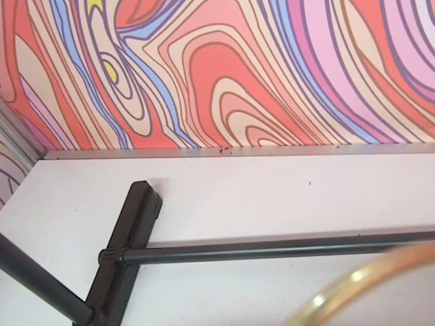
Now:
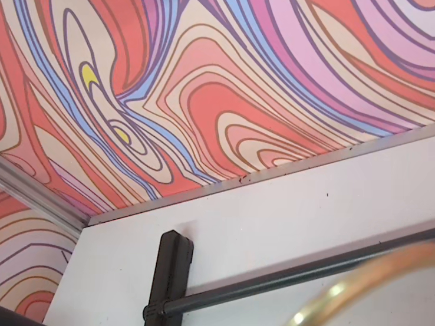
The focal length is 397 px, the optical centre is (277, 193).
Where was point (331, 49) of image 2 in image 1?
[348, 44]
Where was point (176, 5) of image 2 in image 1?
out of view
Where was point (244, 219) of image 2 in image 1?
[220, 187]
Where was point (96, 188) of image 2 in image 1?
[64, 121]
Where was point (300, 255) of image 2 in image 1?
[273, 233]
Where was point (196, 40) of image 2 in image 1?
out of view
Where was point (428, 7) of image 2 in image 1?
out of view
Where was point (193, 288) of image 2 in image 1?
[155, 243]
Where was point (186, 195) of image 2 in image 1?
[160, 152]
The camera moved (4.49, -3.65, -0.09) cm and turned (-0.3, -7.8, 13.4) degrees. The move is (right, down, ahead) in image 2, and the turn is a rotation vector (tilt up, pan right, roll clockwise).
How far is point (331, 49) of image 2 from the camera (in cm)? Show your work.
Match in image 1: (348, 44)
Lens distortion: small, but non-square pixels can throw off triangulation
Depth by eye ≈ 47.5 cm
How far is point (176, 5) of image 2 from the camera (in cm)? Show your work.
Match in image 1: out of view, so can't triangulate
Depth by eye ≈ 46.1 cm
